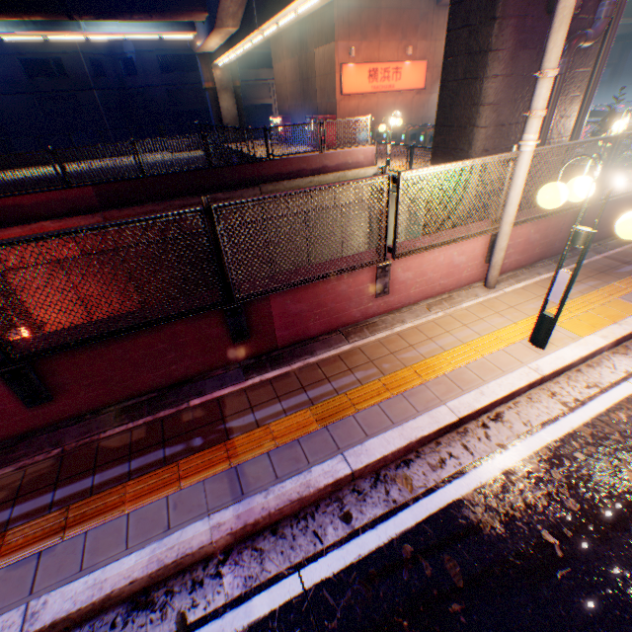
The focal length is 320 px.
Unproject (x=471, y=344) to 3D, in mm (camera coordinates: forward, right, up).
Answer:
(4586, 2257, -408)

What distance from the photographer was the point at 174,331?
389 cm

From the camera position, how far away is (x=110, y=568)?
8.52ft

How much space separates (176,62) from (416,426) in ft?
153

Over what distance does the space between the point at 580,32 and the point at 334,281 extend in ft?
21.8

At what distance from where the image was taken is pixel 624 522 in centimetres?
280

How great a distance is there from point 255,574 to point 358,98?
25429 mm

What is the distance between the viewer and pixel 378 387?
158 inches

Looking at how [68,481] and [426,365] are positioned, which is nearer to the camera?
[68,481]

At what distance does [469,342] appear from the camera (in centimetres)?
461

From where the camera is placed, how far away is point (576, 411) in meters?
3.78

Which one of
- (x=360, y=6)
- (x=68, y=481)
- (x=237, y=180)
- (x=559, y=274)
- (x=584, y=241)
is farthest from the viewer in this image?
(x=360, y=6)

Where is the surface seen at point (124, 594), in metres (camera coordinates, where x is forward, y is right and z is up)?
(2.55, -1.54, -2.25)

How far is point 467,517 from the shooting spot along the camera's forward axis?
9.57 ft

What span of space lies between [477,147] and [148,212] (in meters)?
11.3

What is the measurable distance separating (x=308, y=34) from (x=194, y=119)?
2537 centimetres

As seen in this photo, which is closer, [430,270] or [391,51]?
[430,270]

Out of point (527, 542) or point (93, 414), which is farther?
point (93, 414)

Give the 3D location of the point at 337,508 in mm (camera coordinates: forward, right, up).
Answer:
(3049, 205, -1853)

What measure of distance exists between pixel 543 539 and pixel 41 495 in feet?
15.5

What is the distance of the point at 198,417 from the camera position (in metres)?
3.82

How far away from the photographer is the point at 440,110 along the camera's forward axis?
6.86m

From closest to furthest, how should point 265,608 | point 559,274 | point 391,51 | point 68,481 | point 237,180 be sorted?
point 265,608 < point 68,481 < point 559,274 < point 237,180 < point 391,51
